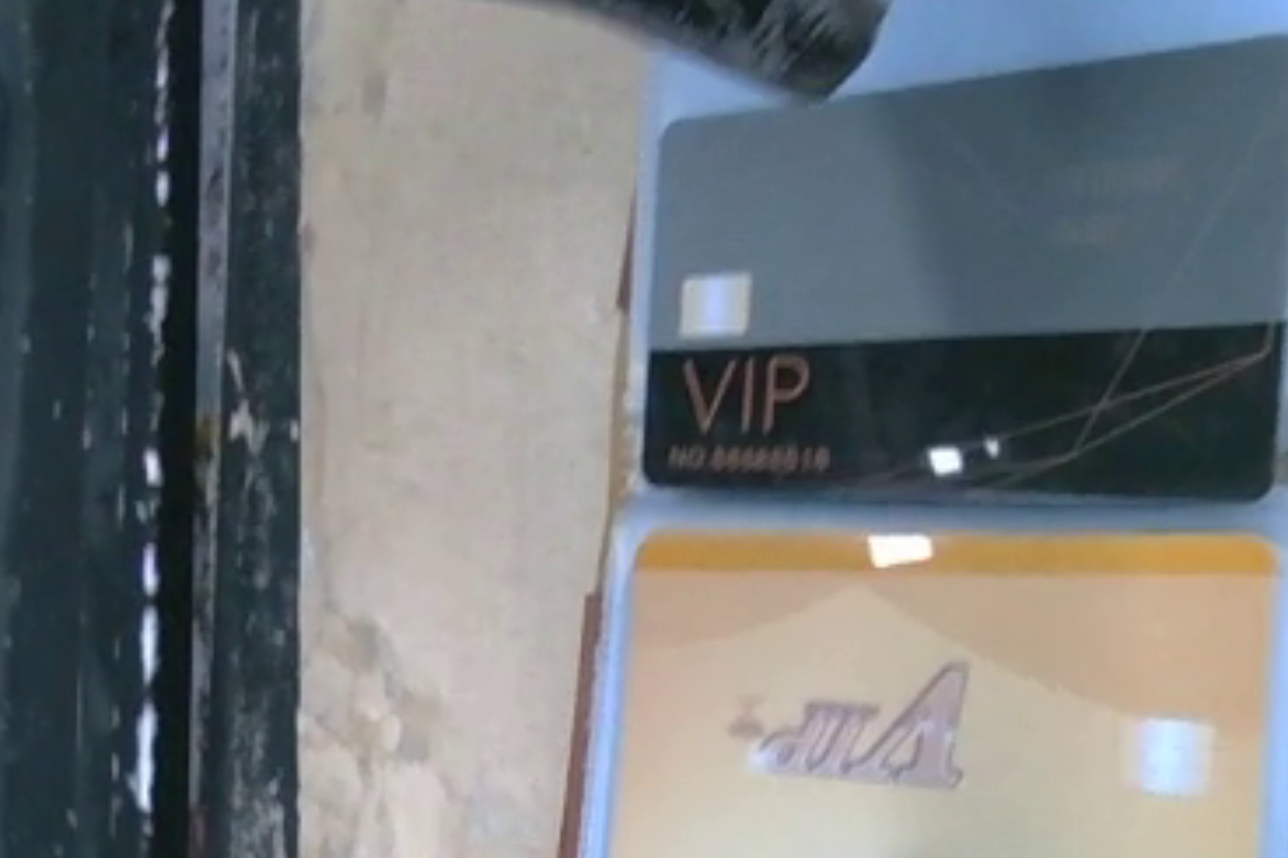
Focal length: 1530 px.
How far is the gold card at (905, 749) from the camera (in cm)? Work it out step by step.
Actual size ≈ 8.7 cm
Edges: (612, 733), (1266, 769)
Size in the image = sqrt((1266 - 612)^2 + (769 - 733)^2) = 655 px
Depth = focal length * actual size / size in the image = 1530 * 8.7 / 655 = 20.3 cm
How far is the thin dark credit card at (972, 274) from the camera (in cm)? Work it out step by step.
Actual size ≈ 5.3 cm
Edges: (967, 490), (977, 80)
Size in the image = sqrt((977 - 967)^2 + (490 - 80)^2) = 410 px
Depth = focal length * actual size / size in the image = 1530 * 5.3 / 410 = 19.8 cm
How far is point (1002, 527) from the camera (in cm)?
19.2
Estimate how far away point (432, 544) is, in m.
0.26
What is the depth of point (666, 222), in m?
0.22
